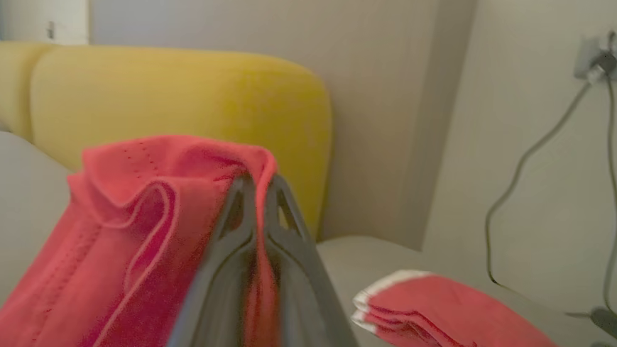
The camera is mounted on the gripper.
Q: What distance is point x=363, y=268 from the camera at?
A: 558 millimetres
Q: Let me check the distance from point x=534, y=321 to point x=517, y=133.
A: 492 millimetres
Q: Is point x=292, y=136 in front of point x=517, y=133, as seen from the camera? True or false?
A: True
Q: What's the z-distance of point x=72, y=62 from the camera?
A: 942 millimetres
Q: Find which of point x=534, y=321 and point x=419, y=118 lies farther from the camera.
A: Point x=419, y=118
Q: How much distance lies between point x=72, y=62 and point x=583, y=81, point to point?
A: 1294 millimetres
